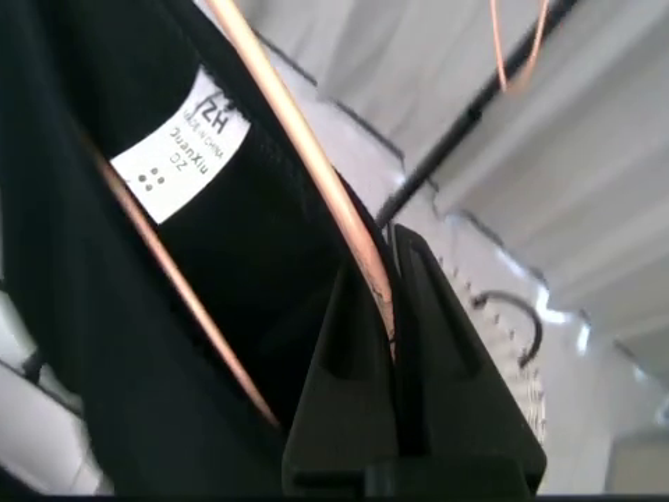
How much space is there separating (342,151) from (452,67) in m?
0.422

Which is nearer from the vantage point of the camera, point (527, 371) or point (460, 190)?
point (527, 371)

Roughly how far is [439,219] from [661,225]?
2.002 ft

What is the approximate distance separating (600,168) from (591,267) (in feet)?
1.115

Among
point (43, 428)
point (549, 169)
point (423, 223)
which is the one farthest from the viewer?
point (423, 223)

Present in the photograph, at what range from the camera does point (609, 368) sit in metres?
1.507

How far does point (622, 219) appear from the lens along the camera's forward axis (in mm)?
1209

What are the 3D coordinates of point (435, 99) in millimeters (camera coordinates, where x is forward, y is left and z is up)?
(1341, -301, 450)

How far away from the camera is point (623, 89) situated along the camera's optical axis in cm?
100.7

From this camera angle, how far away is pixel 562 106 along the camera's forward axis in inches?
42.57

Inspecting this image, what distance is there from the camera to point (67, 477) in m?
0.664

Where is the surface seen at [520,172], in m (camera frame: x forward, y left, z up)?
(1.299, -0.540, 0.228)

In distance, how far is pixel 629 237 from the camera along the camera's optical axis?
122.2 centimetres

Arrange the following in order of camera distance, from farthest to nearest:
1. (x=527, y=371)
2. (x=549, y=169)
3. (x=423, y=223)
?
(x=423, y=223) → (x=549, y=169) → (x=527, y=371)

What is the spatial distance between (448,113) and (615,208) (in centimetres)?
53.3

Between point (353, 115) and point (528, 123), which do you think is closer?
point (528, 123)

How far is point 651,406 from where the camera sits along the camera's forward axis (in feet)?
4.926

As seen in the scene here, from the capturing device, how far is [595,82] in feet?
3.323

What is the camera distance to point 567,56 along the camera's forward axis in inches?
39.94

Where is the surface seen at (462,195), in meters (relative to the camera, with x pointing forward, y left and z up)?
(1.381, -0.391, 0.168)

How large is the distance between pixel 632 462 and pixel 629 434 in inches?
6.72

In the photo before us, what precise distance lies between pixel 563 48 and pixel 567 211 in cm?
47.5
